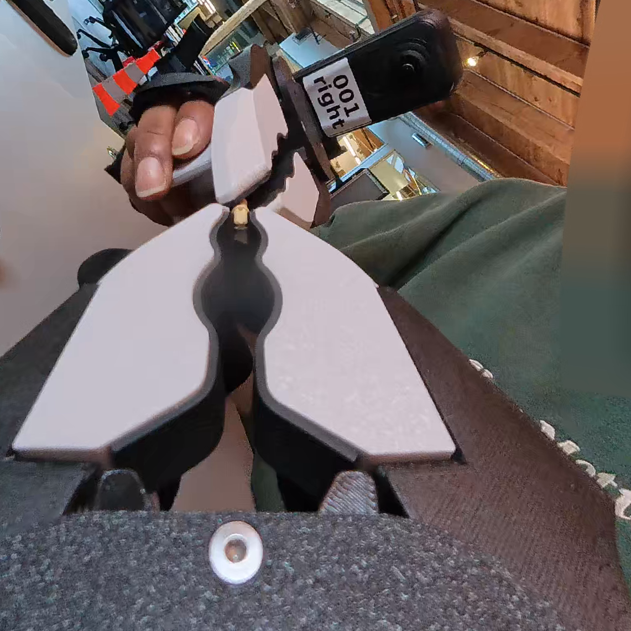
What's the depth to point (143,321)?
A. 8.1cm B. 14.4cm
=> A.
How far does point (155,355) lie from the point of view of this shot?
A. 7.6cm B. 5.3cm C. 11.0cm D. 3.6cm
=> A.
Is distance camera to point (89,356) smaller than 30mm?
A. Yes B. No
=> B.
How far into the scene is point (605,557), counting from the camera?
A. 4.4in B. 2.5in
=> B.
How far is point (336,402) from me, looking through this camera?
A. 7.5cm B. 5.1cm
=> A.
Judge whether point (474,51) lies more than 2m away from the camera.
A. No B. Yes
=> B.
